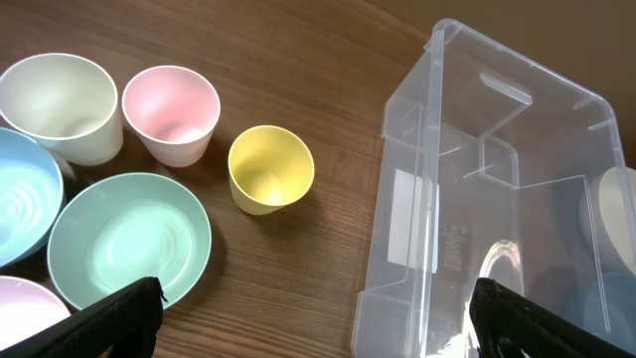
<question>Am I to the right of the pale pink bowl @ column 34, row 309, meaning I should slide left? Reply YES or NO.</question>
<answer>YES</answer>
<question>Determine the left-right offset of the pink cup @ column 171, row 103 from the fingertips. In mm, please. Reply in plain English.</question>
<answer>Centering the tool tip on the pink cup @ column 171, row 103 calls for a sideways translation of 147 millimetres to the left.</answer>
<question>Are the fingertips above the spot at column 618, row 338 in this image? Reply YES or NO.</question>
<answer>YES.</answer>
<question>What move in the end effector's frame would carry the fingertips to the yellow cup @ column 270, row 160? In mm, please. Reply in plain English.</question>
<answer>The fingertips will meet the yellow cup @ column 270, row 160 after a gripper-frame move of 51 millimetres to the left, 62 millimetres down and 248 millimetres forward.</answer>
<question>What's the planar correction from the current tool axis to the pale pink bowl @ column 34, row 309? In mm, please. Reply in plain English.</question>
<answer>The sideways and vertical offset from the gripper's axis to the pale pink bowl @ column 34, row 309 is 228 millimetres to the left and 135 millimetres down.</answer>
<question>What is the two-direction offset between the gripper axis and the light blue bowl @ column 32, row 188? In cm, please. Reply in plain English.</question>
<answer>To line the gripper up with the light blue bowl @ column 32, row 188 in its own frame, it should move 25.8 centimetres to the left and 6.2 centimetres down.</answer>
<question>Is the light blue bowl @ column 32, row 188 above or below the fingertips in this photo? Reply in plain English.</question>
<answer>The light blue bowl @ column 32, row 188 appears above the fingertips in the photo.</answer>
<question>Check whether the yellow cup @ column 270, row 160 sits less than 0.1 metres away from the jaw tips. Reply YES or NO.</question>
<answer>NO</answer>
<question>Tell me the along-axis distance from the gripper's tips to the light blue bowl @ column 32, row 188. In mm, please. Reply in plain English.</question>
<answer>Ignoring sideways offset, the light blue bowl @ column 32, row 188 is ahead of the fingertips along the tool axis by 184 millimetres.</answer>
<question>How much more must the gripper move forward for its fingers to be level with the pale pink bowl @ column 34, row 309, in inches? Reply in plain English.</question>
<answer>The gripper's remaining advance to be level with the pale pink bowl @ column 34, row 309 is 4.4 inches.</answer>
